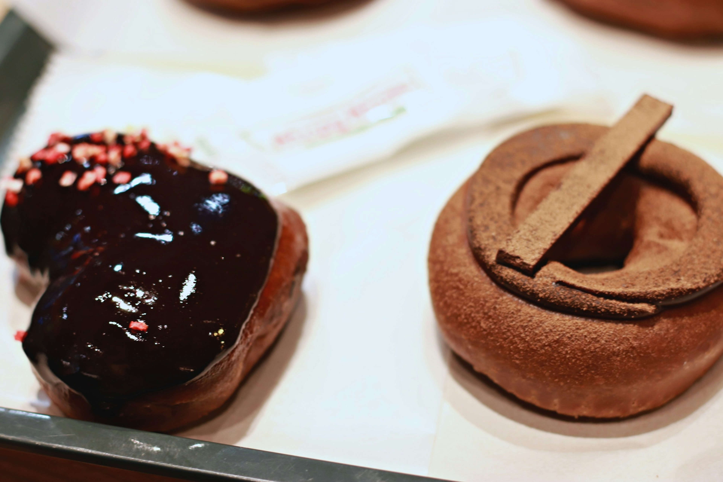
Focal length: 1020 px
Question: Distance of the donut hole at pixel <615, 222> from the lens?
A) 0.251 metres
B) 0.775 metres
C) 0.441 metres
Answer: A) 0.251 metres

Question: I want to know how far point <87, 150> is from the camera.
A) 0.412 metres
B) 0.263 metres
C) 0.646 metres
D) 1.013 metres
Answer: B) 0.263 metres

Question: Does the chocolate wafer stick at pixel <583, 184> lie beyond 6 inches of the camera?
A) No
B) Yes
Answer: B) Yes

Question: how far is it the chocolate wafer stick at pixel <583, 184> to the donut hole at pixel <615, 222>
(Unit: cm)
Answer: 1.9 centimetres

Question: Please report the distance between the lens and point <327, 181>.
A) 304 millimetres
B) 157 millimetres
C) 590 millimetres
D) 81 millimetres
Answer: A) 304 millimetres

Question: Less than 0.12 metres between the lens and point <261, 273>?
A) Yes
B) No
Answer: B) No

